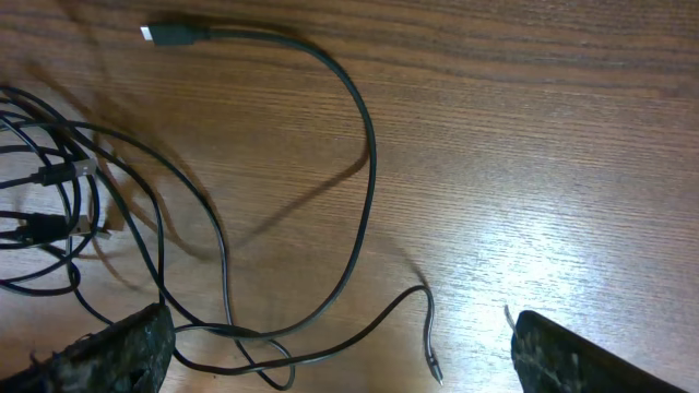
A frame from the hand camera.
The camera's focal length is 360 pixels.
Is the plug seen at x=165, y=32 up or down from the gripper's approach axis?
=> Move up.
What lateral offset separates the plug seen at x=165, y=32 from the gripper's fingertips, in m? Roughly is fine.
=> That's 0.10 meters to the left.
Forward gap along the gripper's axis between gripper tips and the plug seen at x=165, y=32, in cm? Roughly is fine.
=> I'd say 15 centimeters.
